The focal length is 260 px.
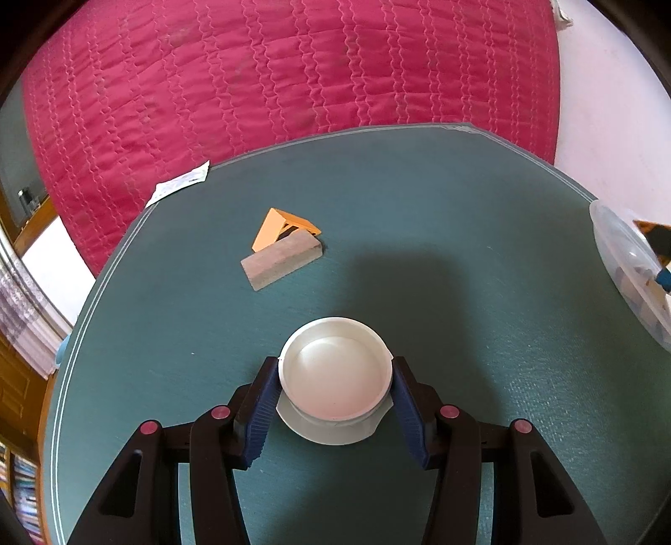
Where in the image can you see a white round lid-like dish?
(334, 371)

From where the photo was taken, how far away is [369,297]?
0.167m

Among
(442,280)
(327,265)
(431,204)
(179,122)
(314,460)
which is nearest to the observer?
(314,460)

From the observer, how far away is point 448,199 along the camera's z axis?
240 mm

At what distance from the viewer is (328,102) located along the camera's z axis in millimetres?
463

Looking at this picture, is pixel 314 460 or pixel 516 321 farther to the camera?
pixel 516 321

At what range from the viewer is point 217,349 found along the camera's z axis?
15.5 centimetres

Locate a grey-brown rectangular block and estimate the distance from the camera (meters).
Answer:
(282, 260), 0.183 meters

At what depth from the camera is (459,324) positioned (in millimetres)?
143

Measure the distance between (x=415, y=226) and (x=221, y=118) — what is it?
0.511 metres

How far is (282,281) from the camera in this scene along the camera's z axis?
18.9cm

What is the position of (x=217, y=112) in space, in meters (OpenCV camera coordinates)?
(-0.263, -0.401, 0.418)

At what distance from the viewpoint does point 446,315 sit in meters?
0.149

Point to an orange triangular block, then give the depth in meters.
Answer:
(282, 227), 0.196 meters

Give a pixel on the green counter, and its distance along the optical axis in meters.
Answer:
[440, 252], 0.188 meters

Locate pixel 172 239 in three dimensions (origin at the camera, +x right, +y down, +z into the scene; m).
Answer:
(-0.207, -0.069, 0.273)

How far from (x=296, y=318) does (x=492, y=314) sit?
0.126 metres

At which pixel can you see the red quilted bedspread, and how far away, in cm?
(294,76), 40.5 cm

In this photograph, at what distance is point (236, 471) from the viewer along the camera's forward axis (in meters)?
0.101

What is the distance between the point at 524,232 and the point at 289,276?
21.7 centimetres

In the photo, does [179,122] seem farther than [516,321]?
Yes

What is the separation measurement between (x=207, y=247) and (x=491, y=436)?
10.79 inches
